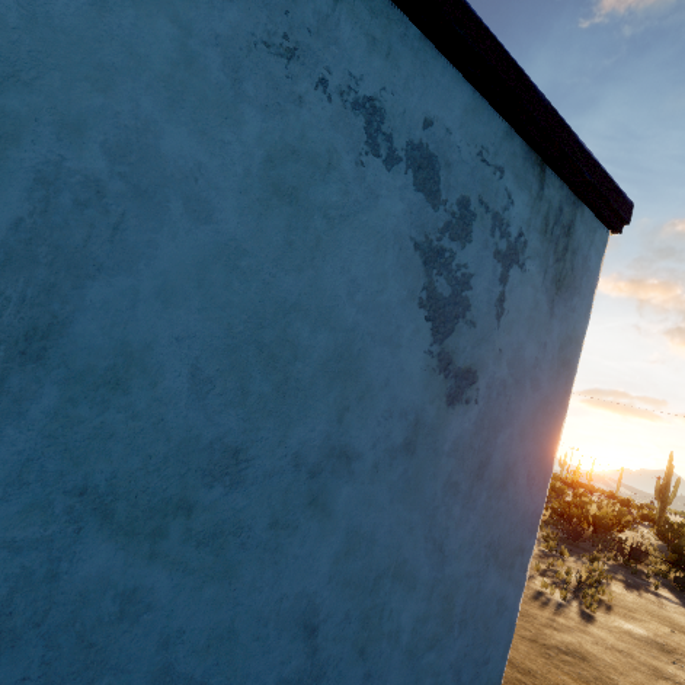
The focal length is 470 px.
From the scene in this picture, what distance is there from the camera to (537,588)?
1224 cm

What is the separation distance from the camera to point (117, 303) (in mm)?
1623

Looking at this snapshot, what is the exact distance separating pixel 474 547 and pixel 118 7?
3215 mm

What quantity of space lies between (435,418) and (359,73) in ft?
5.90

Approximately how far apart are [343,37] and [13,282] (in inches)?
68.3

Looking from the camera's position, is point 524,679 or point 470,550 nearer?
point 470,550

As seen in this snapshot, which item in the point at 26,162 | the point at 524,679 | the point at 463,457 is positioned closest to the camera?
the point at 26,162

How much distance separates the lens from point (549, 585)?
42.9ft

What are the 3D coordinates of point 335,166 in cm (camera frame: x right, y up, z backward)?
(-3, 80, -215)

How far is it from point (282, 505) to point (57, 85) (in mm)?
1798

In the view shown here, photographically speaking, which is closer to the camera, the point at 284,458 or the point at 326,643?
the point at 284,458

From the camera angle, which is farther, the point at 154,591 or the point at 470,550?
the point at 470,550

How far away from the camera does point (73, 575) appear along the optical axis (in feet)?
5.18

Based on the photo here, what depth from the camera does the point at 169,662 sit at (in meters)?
1.80

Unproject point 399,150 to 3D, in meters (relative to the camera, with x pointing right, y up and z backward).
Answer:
(0.28, 0.96, -2.38)

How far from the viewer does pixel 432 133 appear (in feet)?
8.25

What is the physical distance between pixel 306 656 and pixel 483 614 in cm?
141

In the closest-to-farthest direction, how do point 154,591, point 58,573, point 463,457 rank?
point 58,573, point 154,591, point 463,457

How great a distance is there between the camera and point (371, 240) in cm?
230

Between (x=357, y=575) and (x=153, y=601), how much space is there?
1.03 meters

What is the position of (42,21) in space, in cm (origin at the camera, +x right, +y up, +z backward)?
(-95, 101, -145)

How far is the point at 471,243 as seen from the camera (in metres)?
2.75

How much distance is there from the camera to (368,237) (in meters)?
2.29
